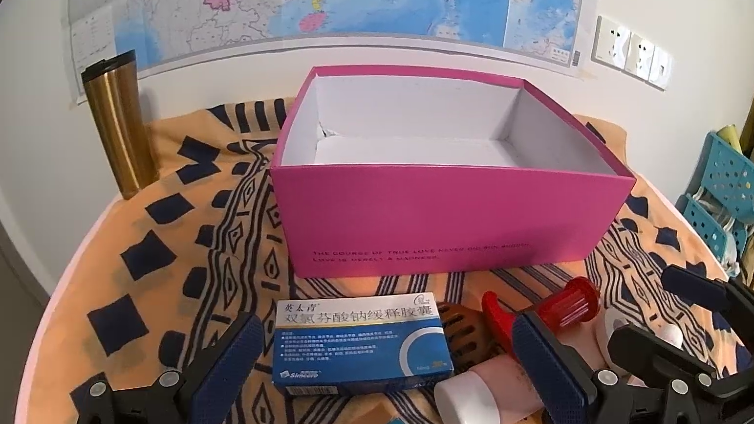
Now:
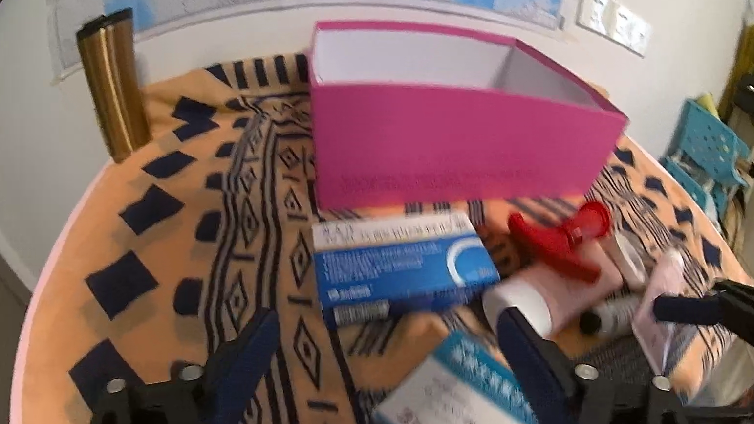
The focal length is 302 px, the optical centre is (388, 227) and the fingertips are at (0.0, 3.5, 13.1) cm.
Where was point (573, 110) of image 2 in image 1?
[573, 177]
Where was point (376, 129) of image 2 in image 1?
[343, 210]
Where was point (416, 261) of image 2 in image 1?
[368, 348]
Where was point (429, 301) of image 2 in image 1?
[381, 385]
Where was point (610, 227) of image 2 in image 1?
[599, 304]
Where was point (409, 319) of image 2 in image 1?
[360, 400]
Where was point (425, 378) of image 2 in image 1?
out of view
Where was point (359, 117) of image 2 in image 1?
[329, 198]
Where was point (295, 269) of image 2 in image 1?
[263, 337]
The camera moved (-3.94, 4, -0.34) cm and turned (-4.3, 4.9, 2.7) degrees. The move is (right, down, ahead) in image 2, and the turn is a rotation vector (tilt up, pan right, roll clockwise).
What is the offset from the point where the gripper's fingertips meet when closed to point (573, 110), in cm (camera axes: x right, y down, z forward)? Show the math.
Match in image 1: (573, 177)
Lens distortion: too large to triangulate
Depth ~ 19.6 cm
Right of the camera ~ 14.9 cm
Down from the camera ~ -9.4 cm
From the fingertips = (right, down, depth) - fingertips = (14.9, -9.4, 19.6) - (0.0, 3.5, 13.1) = (14.9, -12.9, 6.5) cm
Would closing now pinch that exact spot? no
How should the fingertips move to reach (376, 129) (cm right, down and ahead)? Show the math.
Match in image 1: (343, 210)
Lens distortion: small
Corrected for the turn = (343, 210) rotated by (4.3, -4.9, -2.7) degrees = (314, 189)
Disparity in x = 314 - 376 = -62 px
Pixels from centre = 314 - 388 = -74 px
Depth = (focal length * move right - pixels from centre * move ahead) / disparity = (302 * (-3.94) - (-74) * (-0.34)) / (-62) = (-1189.88 - 25.16) / (-62) = -1215.04 / (-62) = 19.6 cm
Right of the camera ~ -0.8 cm
Down from the camera ~ -6.6 cm
From the fingertips = (right, down, depth) - fingertips = (-0.8, -6.6, 19.6) - (0.0, 3.5, 13.1) = (-0.8, -10.1, 6.5) cm
Would closing now pinch that exact spot? no
